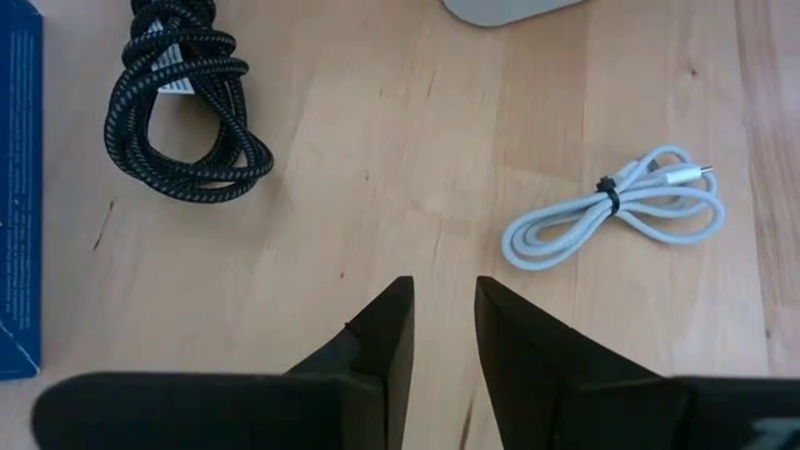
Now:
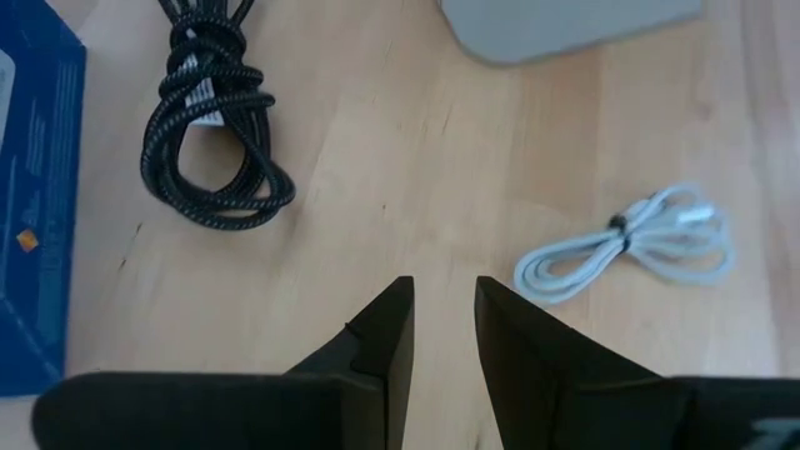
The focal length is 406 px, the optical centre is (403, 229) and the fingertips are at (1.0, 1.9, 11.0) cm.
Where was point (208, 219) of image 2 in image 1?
[180, 191]
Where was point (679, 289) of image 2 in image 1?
[668, 250]
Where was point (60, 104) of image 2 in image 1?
[16, 78]
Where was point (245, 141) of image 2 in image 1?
[219, 111]
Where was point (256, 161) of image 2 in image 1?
[232, 132]
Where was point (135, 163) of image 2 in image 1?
[99, 134]
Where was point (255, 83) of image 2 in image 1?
[227, 49]
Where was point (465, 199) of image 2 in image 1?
[451, 166]
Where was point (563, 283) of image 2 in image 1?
[552, 248]
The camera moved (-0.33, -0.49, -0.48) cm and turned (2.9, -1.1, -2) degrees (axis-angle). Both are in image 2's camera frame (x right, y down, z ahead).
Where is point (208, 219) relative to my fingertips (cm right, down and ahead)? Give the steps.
In image 1: (180, 191)
Lens distortion: small
Corrected for the turn = (180, 191) rotated by (-2.9, 1.1, 2) degrees = (192, 204)
Parallax in x = 192 - 208 = -16 px
Pixels from centre = 192 - 403 = -211 px
Depth = (focal length × move right - pixels from centre × move ahead) / parallax = (406 × (-0.33) - (-211) × (-0.48)) / (-16) = (-133.98 - 101.28) / (-16) = -235.26 / (-16) = 14.7 cm
Right of the camera = (x - centre x) × depth / focal length = (208 - 403) × 14.7 / 406 = -7.1 cm
Down from the camera = (y - centre y) × depth / focal length = (219 - 229) × 14.7 / 406 = -0.4 cm
Offset = (right, down, depth) - fingertips = (-7.1, -0.4, 14.7) - (1.0, 1.9, 11.0) = (-8.1, -2.3, 3.7) cm
Between the fingers? no
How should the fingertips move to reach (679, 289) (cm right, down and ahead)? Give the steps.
In image 1: (668, 250)
Lens distortion: small
Corrected for the turn = (668, 250) rotated by (-2.9, 1.1, 2) degrees = (679, 281)
Parallax in y = 281 - 289 = -8 px, too small to triangulate
Depth by eye ≈ 18.9 cm
Right of the camera ≈ 13.0 cm
Down from the camera ≈ 2.8 cm
Offset = (right, down, depth) - fingertips = (13.0, 2.8, 18.9) - (1.0, 1.9, 11.0) = (12.0, 0.9, 7.9) cm
Between the fingers? no
